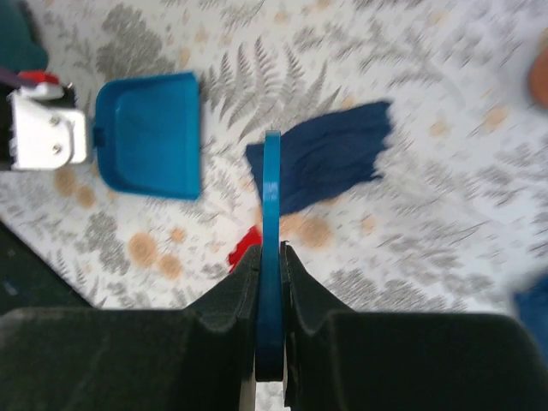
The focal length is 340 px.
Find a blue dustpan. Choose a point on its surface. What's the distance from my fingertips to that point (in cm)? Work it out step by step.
Where the fingertips would meet: at (271, 252), depth ≈ 14.9 cm
Blue dustpan: at (147, 116), depth ≈ 36.3 cm
Forward = object depth − fingertip depth = 36.3 − 14.9 = 21.4 cm
Right of the fingertips ≈ -13.6 cm
Down from the fingertips ≈ -12.0 cm
Straight-line distance = √(forward² + right² + down²) = √(21.4² + (-13.6)² + (-12.0)²) = 28.1 cm
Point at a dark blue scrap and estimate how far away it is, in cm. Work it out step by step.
Location: (330, 151)
Edges: (318, 116), (346, 189)
Size in the image = √((346 − 318)² + (189 − 116)²) = 78 px
True size ≈ 7.2 cm
Distance from the camera = focal length × true size ÷ size in the image = 340 × 7.2 ÷ 78 = 31.4 cm
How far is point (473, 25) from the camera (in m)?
0.262
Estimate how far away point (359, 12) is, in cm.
29.1
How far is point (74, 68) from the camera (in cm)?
40.8
